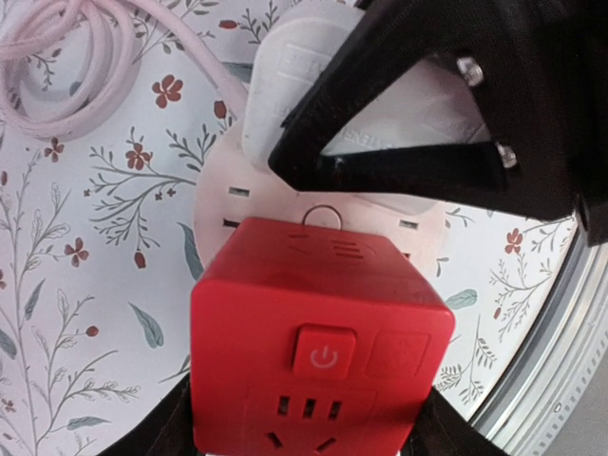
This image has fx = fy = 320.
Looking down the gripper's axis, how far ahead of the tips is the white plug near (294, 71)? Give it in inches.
0.7 inches.
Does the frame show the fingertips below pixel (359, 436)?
No.
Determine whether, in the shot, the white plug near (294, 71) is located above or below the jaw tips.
Above.
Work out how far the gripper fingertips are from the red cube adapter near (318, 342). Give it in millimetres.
43 millimetres.
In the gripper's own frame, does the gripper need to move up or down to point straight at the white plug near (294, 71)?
Up.
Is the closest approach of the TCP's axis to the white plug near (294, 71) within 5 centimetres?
No.
